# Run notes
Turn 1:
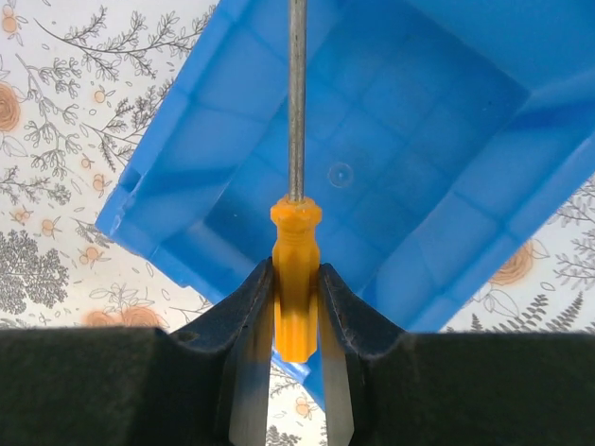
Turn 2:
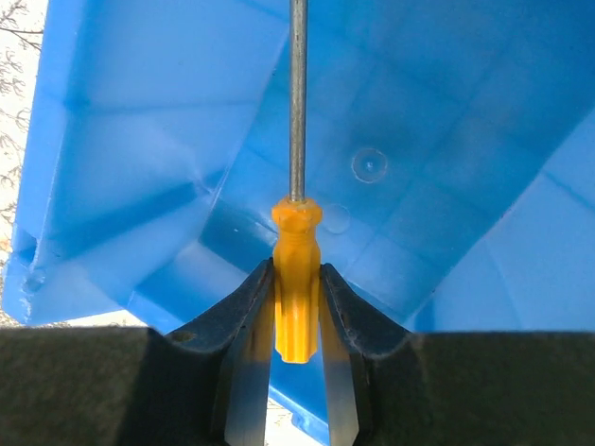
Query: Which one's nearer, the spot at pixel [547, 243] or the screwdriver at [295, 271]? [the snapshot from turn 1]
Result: screwdriver at [295, 271]
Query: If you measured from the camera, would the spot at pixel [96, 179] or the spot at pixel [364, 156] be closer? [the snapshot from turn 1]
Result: spot at pixel [364, 156]
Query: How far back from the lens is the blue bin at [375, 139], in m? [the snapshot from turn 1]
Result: 0.248
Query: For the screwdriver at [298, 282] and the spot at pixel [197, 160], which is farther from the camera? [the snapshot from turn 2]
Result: spot at pixel [197, 160]
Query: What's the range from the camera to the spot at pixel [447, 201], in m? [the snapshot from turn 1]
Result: 0.241
